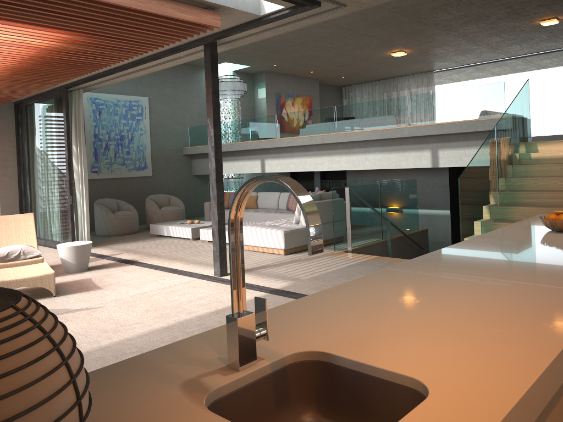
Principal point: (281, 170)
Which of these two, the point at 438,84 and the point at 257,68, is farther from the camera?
the point at 438,84

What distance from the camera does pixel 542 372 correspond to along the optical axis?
103cm

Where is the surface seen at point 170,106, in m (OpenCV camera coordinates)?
(-3.00, -1.73, 13.15)

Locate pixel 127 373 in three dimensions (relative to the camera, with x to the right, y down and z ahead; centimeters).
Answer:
(-35, 47, 111)

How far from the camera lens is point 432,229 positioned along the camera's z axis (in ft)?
34.6

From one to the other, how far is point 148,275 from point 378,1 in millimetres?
4411

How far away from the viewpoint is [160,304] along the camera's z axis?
5005 mm

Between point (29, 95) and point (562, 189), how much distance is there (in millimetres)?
9354

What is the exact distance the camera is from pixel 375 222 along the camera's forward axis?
834 cm

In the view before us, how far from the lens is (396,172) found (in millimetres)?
11109

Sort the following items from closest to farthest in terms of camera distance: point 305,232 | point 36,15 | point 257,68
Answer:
point 36,15
point 305,232
point 257,68

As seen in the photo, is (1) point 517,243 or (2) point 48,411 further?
(1) point 517,243

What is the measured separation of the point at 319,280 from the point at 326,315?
4286 millimetres

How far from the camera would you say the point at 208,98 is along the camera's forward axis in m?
6.08

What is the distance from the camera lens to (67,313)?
4.84 metres

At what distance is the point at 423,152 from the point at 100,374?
8.32 metres

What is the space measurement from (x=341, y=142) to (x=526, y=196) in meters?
3.95

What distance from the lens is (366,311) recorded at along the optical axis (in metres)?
1.49

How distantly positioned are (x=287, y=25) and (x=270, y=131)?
19.3 feet

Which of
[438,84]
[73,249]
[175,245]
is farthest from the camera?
[438,84]

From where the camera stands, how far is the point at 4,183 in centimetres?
1012

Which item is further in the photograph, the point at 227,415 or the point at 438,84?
the point at 438,84

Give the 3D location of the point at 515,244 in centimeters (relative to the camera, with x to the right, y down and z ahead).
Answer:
(120, 38, 249)
